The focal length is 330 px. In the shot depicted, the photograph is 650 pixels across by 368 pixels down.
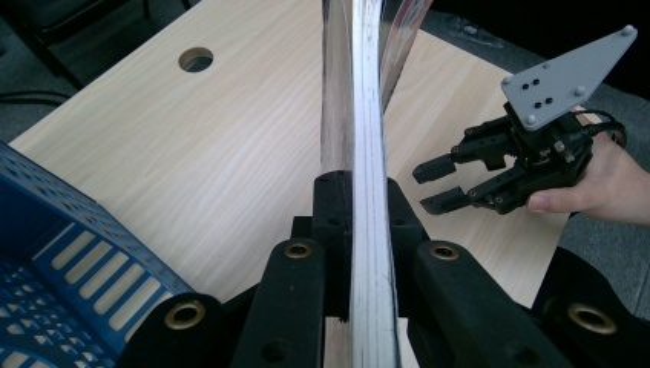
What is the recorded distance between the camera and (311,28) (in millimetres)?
507

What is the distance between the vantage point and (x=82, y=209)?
26.2 cm

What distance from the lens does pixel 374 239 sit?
2.80 inches

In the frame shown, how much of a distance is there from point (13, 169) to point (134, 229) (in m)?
0.175

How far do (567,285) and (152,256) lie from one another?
1.548 feet

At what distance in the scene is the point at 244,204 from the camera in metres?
0.381

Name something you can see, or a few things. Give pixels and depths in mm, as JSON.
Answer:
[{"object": "magazine", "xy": [368, 115], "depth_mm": 85}]

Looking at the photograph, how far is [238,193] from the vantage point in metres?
0.386

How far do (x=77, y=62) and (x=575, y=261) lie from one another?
5.511 feet

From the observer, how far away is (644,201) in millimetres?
270

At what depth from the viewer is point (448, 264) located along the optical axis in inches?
2.71

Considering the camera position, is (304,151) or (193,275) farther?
(304,151)

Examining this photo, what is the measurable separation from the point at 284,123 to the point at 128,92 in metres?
0.221

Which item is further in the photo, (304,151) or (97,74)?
(97,74)

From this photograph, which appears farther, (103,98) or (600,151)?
(103,98)

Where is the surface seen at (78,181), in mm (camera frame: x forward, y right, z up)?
(390, -291, 3)

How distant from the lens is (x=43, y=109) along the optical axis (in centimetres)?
121.7

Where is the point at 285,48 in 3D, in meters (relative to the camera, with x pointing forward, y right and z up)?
(0.487, -0.057, 0.199)
